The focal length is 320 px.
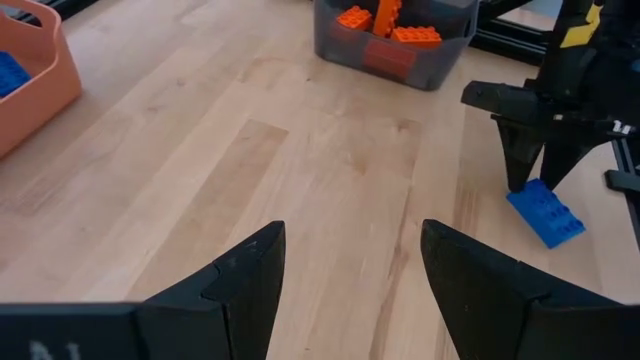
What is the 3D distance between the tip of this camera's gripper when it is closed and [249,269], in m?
0.046

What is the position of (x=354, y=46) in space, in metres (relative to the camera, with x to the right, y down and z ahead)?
(0.039, -0.169, 0.399)

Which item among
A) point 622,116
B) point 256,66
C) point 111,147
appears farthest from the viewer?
point 256,66

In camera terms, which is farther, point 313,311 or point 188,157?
point 188,157

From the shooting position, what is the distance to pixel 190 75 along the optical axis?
0.391 metres

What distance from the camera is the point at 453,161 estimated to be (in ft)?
1.170

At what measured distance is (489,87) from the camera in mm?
263

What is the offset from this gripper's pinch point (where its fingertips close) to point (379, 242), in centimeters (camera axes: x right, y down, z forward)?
(4.1, 3.4, 18.2)

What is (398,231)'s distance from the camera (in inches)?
11.80

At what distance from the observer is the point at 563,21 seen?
0.264 metres

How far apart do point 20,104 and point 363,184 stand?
322mm

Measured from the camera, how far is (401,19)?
0.476m

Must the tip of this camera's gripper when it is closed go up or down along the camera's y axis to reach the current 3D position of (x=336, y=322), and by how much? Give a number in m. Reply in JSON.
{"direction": "down", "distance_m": 0.088}

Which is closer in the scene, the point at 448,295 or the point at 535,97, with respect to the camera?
the point at 448,295

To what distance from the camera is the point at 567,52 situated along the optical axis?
0.862ft

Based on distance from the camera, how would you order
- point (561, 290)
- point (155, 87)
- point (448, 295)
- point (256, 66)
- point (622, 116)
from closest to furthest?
point (561, 290) → point (448, 295) → point (622, 116) → point (155, 87) → point (256, 66)

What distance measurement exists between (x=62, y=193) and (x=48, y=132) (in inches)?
3.22

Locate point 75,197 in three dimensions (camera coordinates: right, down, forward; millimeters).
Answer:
(-220, 12, 285)

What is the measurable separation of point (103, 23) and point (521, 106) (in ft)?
1.675

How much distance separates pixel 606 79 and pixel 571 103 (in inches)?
1.07

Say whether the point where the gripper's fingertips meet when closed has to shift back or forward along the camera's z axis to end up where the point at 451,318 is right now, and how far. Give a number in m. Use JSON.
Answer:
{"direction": "back", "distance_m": 0.023}

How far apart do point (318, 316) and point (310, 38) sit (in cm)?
37.5

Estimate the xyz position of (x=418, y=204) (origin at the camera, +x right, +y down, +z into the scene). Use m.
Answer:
(0.094, 0.021, 0.319)

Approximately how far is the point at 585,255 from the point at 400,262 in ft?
0.609

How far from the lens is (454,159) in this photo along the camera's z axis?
359mm

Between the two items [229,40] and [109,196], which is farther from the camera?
[229,40]

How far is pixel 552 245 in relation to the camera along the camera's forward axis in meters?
0.306
